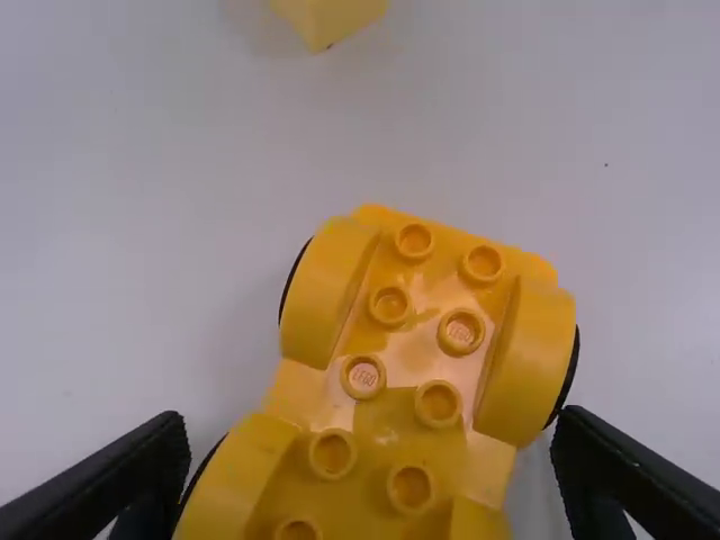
Operator: Say how far the tool tip is from the yellow block seen at (329, 17). Answer in a sentence.
Robot: The fingertips are 13 centimetres from the yellow block seen at (329, 17).
